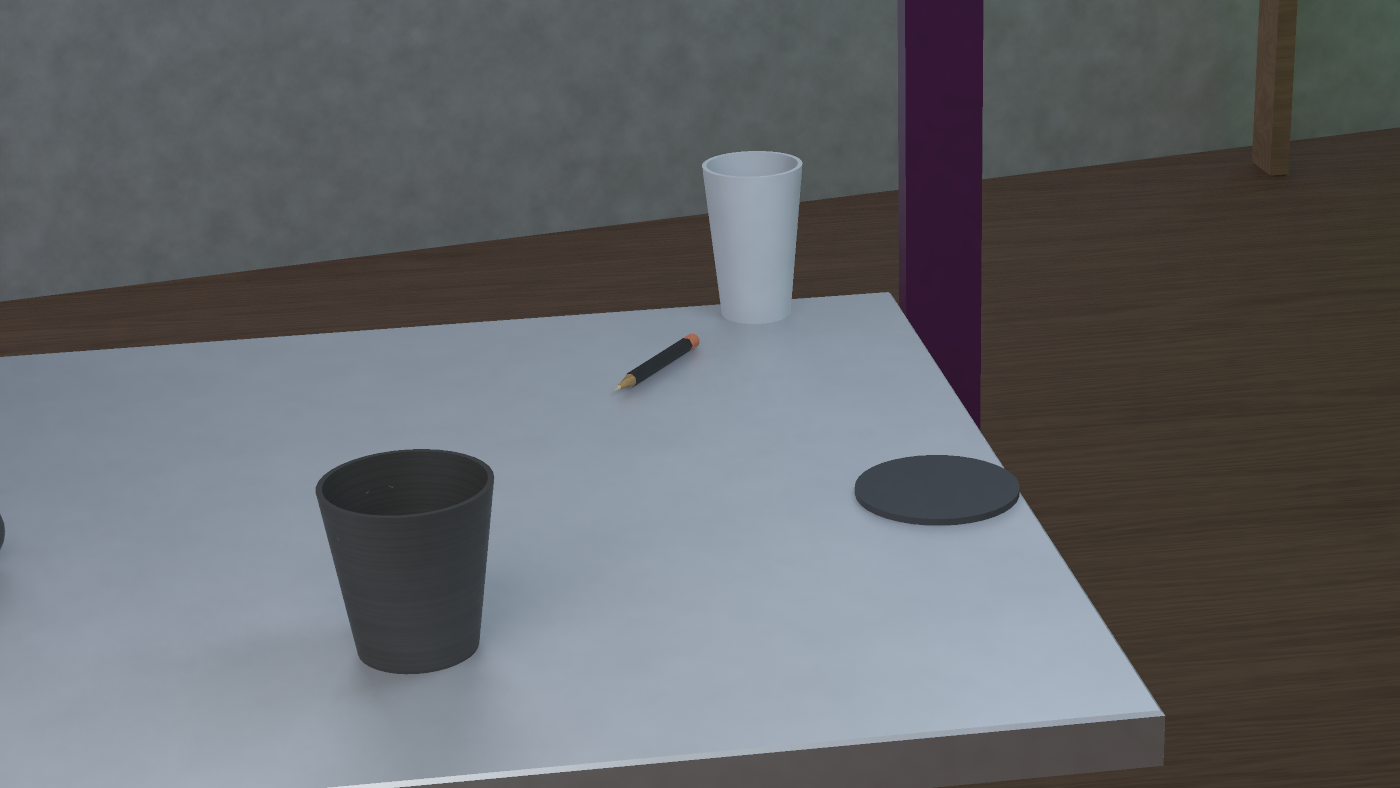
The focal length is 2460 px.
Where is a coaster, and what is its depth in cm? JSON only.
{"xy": [937, 490], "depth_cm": 137.0}
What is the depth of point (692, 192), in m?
4.464
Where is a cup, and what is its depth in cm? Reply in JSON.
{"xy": [412, 557], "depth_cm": 115.9}
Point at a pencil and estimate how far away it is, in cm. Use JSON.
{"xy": [659, 361], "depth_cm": 157.2}
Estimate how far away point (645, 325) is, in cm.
166.1
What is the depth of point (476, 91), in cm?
427.6
